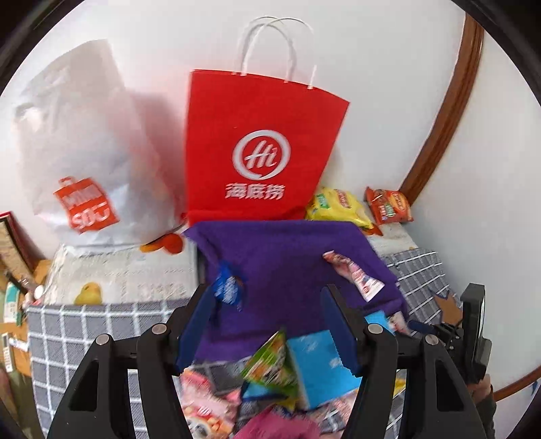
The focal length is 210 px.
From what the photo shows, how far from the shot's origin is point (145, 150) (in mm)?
241

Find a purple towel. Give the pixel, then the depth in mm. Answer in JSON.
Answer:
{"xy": [287, 263], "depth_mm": 356}

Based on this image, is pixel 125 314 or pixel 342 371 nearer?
pixel 342 371

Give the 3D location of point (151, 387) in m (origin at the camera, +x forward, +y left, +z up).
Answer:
(0.043, 0.035, -0.046)

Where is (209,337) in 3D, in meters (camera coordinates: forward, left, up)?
(0.209, 0.065, -0.116)

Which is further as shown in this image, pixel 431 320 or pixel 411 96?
pixel 411 96

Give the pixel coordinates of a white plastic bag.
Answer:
(85, 152)

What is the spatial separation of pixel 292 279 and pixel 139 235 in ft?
0.855

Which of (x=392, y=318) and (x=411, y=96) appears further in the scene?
(x=411, y=96)

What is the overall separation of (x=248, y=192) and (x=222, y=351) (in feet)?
0.798

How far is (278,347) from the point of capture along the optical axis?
0.192 meters

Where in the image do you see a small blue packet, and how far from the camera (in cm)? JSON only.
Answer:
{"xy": [228, 286], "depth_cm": 26.3}

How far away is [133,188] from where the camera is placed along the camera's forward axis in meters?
0.229

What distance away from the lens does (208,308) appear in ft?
0.335

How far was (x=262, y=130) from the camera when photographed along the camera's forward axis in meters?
0.265

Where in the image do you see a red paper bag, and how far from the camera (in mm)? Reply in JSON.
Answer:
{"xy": [263, 148], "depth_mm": 287}

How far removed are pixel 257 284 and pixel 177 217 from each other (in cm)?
19.0

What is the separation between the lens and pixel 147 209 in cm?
27.4

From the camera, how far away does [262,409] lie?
185mm

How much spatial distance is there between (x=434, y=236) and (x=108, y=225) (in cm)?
86.0

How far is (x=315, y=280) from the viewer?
341 mm

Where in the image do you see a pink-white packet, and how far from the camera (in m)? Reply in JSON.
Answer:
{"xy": [355, 275], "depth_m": 0.338}
